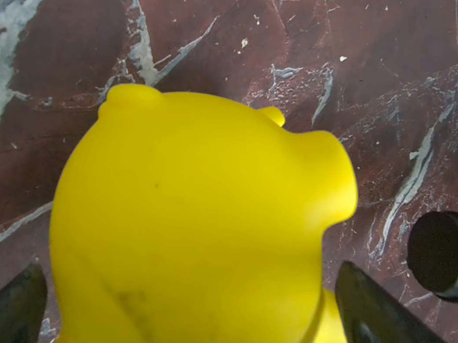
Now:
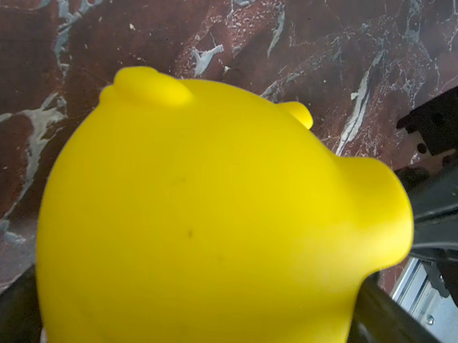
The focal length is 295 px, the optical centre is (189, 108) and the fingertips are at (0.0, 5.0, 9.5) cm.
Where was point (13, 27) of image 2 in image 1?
[75, 123]
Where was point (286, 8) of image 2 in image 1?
[334, 74]
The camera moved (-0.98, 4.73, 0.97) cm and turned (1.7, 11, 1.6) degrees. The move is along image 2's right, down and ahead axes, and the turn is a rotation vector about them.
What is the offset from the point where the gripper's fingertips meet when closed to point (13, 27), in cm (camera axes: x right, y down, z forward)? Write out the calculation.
Match in image 1: (75, 123)
Lens distortion: small
Corrected for the turn = (75, 123) rotated by (-1.7, -11, -1.6) degrees = (4, 138)
Disparity in y = 138 - 27 = 111 px
Pixels from centre = 138 - 108 = 30 px
Depth = (focal length * move down - pixels from centre * move ahead) / disparity = (295 * 4.73 - 30 * 0.97) / 111 = (1395.35 - 29.1) / 111 = 1366.25 / 111 = 12.3 cm
Right of the camera ≈ -7.3 cm
Down from the camera ≈ -3.2 cm
From the fingertips = (right, down, depth) - fingertips = (-7.3, -3.2, 12.3) - (0.0, 5.0, 9.5) = (-7.3, -8.2, 2.8) cm
Between the fingers? no
